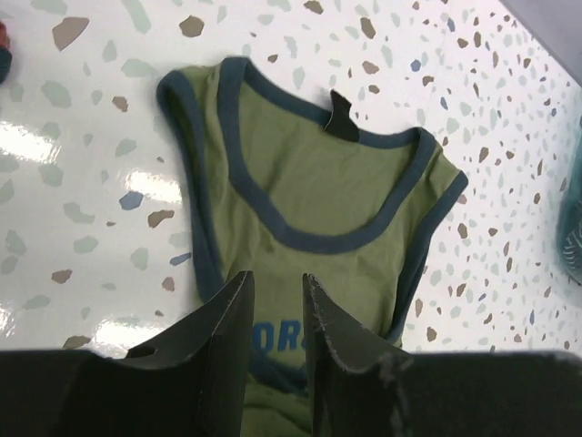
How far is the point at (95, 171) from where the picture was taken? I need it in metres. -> The camera is 0.23 metres from the point at (95, 171).
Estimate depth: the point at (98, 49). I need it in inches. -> About 9 inches.
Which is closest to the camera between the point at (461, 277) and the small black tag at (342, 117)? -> Pretty sure it's the small black tag at (342, 117).
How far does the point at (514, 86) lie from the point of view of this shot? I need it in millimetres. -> It's roughly 469 millimetres from the lens.
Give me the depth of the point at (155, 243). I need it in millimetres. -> I'd say 252 millimetres.
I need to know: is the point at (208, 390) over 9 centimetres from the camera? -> Nope
